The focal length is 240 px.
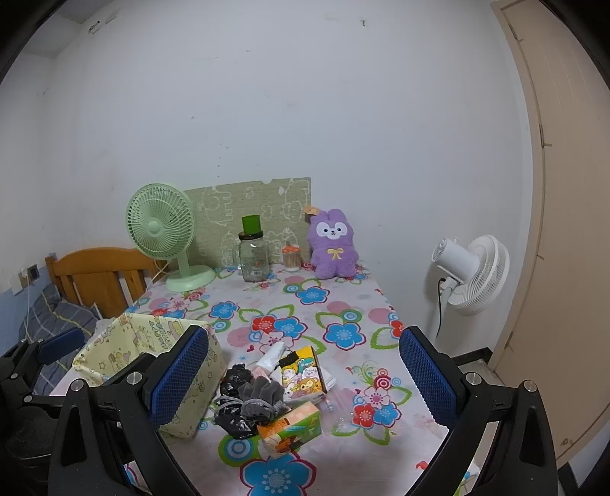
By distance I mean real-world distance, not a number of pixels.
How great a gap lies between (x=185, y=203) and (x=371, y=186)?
0.574 m

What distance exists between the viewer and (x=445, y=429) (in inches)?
8.09

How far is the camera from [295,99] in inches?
24.53

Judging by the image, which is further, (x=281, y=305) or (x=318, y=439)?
(x=281, y=305)

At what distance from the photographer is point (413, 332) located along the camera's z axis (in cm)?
10.1

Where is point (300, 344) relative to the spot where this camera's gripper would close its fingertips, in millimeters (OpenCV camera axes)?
(-6, 116, 284)

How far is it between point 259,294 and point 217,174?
0.425 m

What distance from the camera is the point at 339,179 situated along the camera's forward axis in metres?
0.724

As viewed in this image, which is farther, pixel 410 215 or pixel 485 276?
pixel 410 215

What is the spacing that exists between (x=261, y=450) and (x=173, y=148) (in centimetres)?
86.6

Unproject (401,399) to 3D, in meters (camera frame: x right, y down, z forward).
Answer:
(0.140, 0.197, 0.271)

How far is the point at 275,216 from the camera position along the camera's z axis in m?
0.763

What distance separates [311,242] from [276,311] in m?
0.265

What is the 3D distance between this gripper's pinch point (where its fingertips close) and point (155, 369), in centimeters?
8.3

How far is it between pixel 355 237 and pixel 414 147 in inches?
15.32

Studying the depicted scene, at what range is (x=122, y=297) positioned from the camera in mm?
837

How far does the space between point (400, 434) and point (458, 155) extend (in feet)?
2.955

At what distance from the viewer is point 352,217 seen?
766 millimetres

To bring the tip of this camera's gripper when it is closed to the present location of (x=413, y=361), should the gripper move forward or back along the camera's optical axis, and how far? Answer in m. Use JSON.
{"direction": "back", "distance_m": 0.036}

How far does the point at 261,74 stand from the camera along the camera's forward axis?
0.584 m

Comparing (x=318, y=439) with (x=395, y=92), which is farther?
(x=395, y=92)

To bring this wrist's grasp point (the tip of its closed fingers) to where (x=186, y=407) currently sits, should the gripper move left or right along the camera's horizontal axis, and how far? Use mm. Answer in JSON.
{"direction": "left", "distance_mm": 142}

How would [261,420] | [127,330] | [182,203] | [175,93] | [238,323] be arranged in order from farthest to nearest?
[175,93] → [182,203] → [238,323] → [127,330] → [261,420]

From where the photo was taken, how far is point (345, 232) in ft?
2.249

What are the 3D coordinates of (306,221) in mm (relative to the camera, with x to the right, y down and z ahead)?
(12, -131, 771)

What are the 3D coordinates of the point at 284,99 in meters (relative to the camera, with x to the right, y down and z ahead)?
(-0.061, -0.519, 0.623)

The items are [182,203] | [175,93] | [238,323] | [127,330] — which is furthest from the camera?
[175,93]
